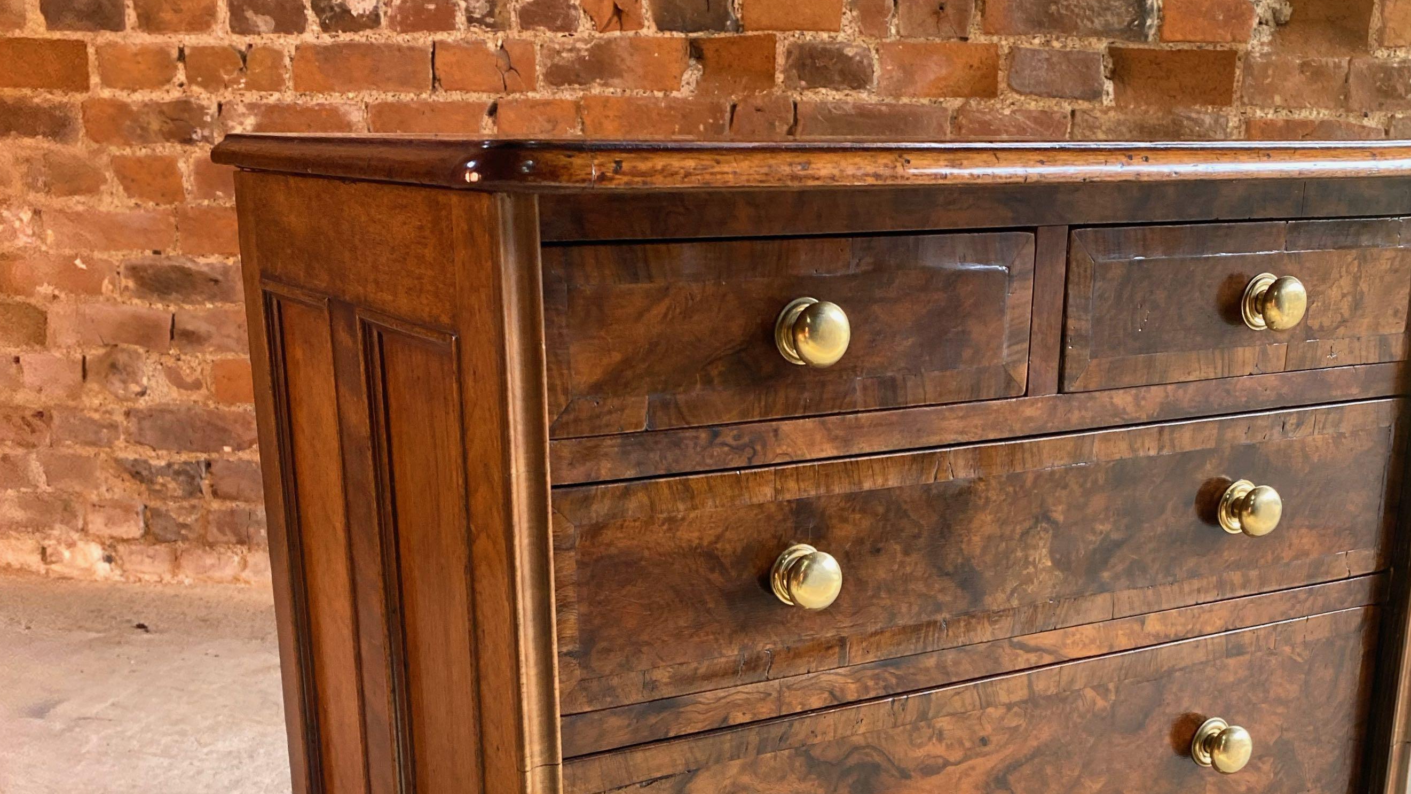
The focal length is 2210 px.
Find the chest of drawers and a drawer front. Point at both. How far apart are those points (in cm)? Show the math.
Chest of drawers: pixel (834, 730), depth ≈ 122.9 cm
Drawer front: pixel (952, 545), depth ≈ 123.7 cm
Difference in the image plane ≈ 12.3 cm
Depth difference = 123.7 - 122.9 = 0.8 cm
Total distance = √(difference in the image plane² + depth difference²) = √(12.3² + 0.8²) = 12.3 cm
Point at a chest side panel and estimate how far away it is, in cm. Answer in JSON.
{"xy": [424, 711], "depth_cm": 126.8}
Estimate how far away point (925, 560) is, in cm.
123.1
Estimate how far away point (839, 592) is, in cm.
119.7
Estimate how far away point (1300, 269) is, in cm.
131.8
